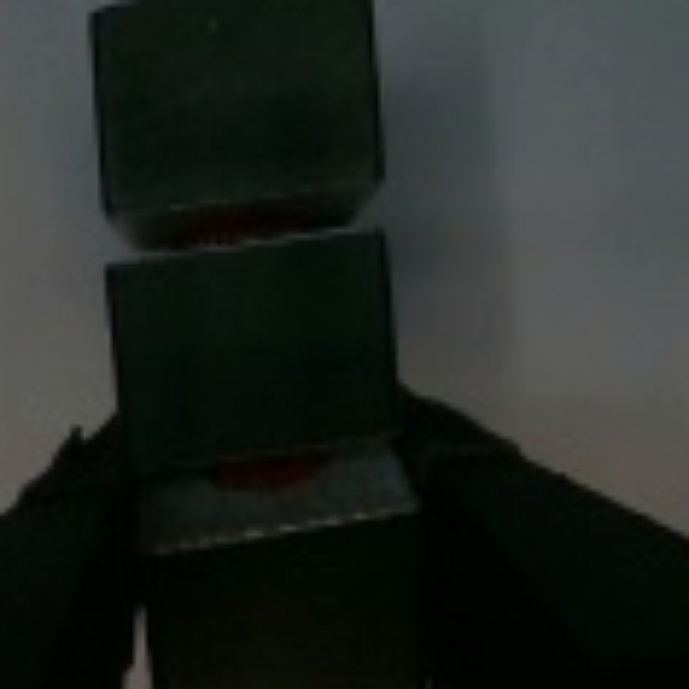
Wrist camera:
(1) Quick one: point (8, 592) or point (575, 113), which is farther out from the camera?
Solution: point (575, 113)
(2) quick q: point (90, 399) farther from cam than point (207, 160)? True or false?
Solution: true
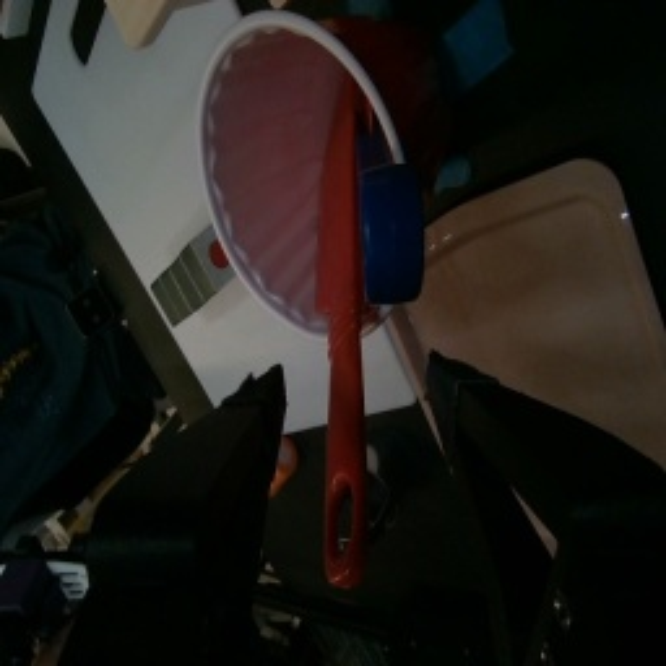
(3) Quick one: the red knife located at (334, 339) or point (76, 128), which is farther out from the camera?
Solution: point (76, 128)
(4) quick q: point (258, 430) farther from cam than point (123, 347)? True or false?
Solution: false
